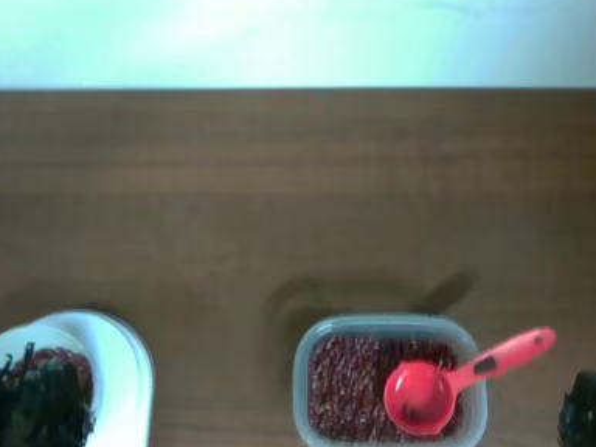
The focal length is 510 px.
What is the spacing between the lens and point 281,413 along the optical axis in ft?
1.602

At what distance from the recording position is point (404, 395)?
0.444 m

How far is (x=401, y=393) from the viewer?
1.457 feet

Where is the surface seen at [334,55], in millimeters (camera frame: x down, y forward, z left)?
(-205, 604, -45)

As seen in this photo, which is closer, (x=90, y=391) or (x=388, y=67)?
(x=90, y=391)

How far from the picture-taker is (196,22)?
1.855 feet

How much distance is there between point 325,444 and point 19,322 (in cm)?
34.5

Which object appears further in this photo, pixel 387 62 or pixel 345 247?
pixel 387 62

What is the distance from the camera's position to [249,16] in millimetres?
556

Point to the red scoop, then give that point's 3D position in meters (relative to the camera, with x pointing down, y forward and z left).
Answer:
(435, 393), at (0.148, 0.436, -0.120)

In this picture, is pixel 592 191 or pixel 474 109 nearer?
pixel 592 191

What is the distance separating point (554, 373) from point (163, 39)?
559mm

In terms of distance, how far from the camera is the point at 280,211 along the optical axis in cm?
57.7

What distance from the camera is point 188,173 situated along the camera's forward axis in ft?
1.978

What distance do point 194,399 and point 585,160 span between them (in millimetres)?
525

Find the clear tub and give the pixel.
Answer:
[346, 388]

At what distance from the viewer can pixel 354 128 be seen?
0.627 m

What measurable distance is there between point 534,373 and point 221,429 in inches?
12.20

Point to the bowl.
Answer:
(118, 371)

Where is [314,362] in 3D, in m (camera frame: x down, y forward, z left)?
(0.122, 0.447, -0.015)
